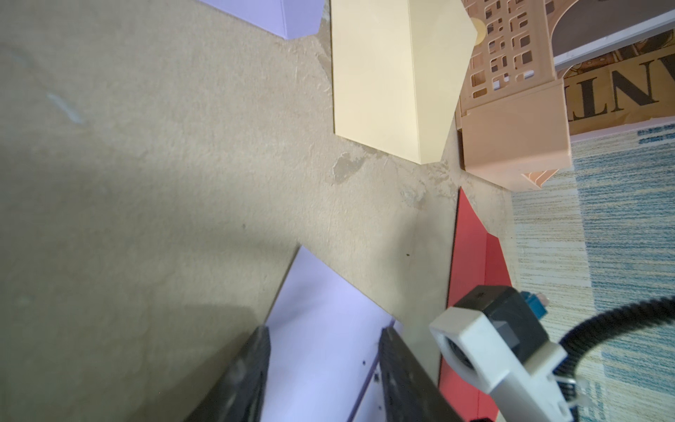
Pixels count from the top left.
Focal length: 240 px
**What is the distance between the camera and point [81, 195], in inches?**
2.5 inches

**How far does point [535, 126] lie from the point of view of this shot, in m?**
0.243 meters

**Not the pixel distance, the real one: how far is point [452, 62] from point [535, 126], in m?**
0.113 meters

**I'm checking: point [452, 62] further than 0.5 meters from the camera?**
No

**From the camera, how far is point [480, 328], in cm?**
11.6 centimeters

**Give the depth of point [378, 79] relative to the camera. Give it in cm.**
17.0 centimeters

